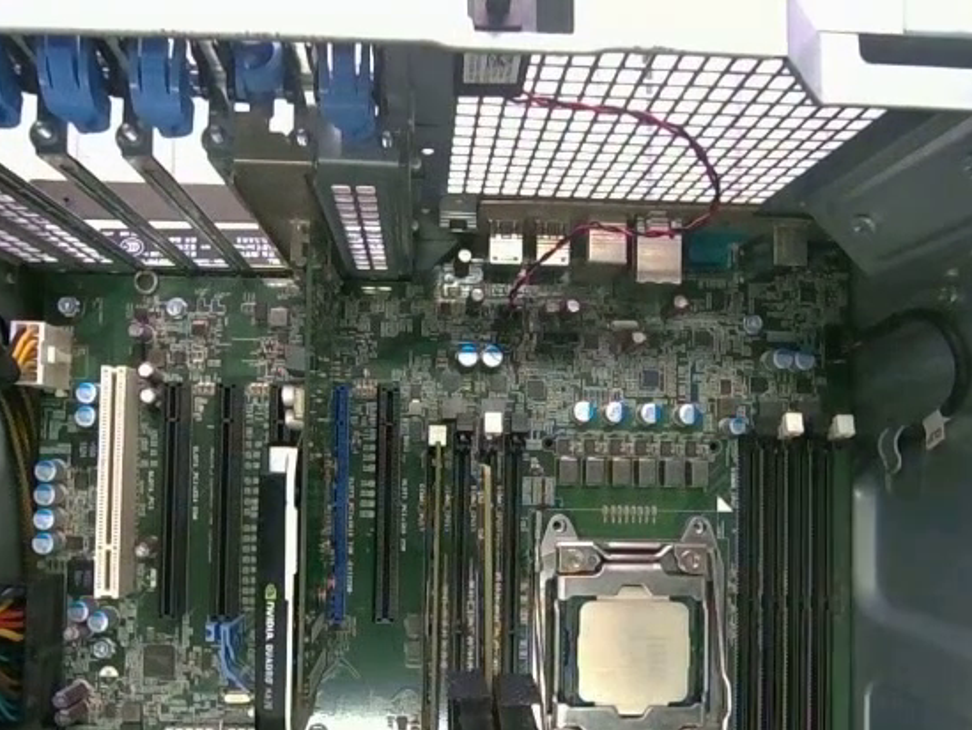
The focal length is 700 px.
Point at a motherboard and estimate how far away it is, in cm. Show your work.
Location: (402, 486)
Opposite edges: (41, 564), (835, 521)
Size in the image = √((835 - 41)² + (564 - 521)²) = 795 px
Actual size ≈ 30.9 cm
Depth = focal length × actual size / size in the image = 700 × 30.9 / 795 = 27.2 cm
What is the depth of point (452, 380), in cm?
27.7
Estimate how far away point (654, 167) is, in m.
0.21
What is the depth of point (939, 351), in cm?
23.6
